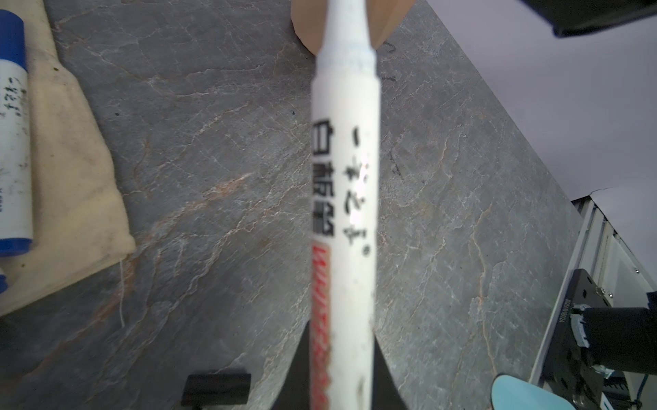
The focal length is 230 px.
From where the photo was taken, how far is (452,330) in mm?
218

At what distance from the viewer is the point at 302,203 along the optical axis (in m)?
0.201

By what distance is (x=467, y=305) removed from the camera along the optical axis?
23.7cm

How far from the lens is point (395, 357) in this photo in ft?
0.612

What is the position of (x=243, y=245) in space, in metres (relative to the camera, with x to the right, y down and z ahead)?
(-0.065, 0.030, 0.169)

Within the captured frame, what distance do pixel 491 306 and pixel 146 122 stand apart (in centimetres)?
35.9

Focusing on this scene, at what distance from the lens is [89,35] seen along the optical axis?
0.177 meters

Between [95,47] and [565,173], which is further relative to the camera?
[565,173]

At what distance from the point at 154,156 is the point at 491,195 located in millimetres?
385

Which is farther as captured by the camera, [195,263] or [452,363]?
[452,363]

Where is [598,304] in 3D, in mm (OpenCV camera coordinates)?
(376, 137, 326)

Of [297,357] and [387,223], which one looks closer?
[297,357]

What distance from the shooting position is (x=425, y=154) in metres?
0.295

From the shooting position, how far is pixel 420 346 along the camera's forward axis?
7.81 inches

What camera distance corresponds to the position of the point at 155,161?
6.48 inches

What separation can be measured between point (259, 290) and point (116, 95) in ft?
0.557

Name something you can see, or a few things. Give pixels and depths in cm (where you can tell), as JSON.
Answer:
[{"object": "sixth pen", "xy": [343, 213]}, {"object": "short black cap", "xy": [215, 388], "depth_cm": 12.7}]

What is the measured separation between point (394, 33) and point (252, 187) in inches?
13.74
